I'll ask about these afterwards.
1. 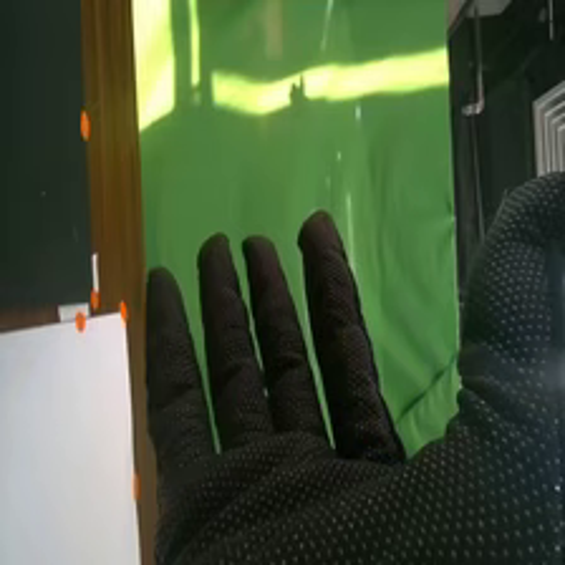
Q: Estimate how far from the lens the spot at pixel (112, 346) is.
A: Close to 35.4 centimetres.
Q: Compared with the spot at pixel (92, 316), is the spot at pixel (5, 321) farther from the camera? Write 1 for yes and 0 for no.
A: 0
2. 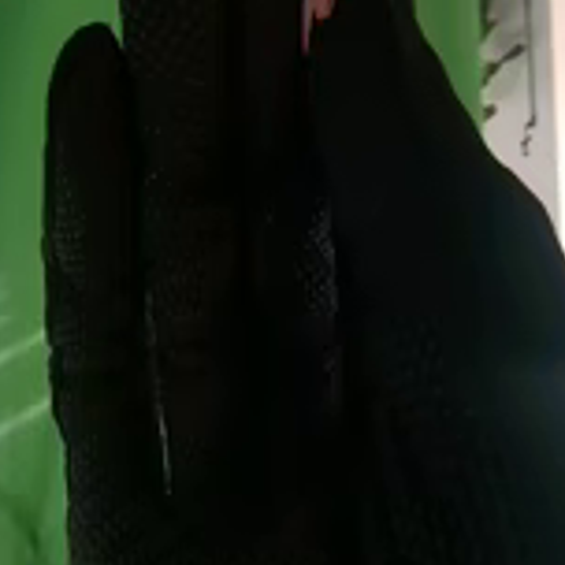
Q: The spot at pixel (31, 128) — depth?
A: Estimated at 99.5 centimetres.
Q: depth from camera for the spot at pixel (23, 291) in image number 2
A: 105.0 centimetres or so.
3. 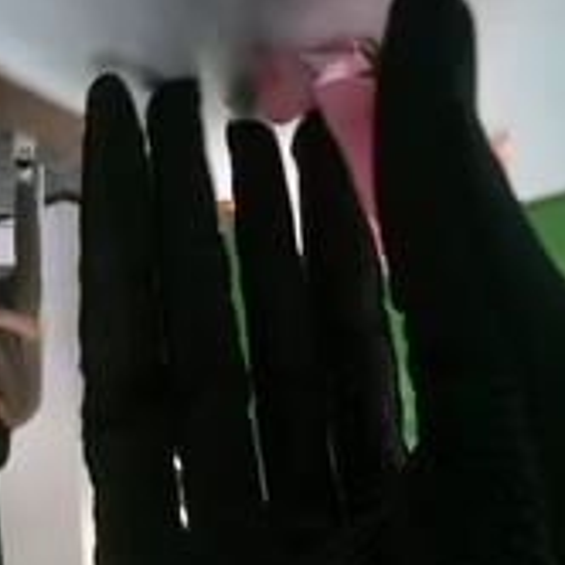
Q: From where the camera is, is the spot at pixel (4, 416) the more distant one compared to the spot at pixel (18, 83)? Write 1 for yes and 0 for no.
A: 1
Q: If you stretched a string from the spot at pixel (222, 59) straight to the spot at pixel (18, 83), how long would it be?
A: About 6.4 centimetres apart.
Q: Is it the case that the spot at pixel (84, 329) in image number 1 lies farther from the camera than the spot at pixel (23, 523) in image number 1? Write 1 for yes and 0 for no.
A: 1
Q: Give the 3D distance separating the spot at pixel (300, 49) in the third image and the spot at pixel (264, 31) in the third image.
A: Around 1.2 centimetres, point to point.
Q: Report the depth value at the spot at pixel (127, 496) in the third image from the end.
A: The depth is 36.4 centimetres.
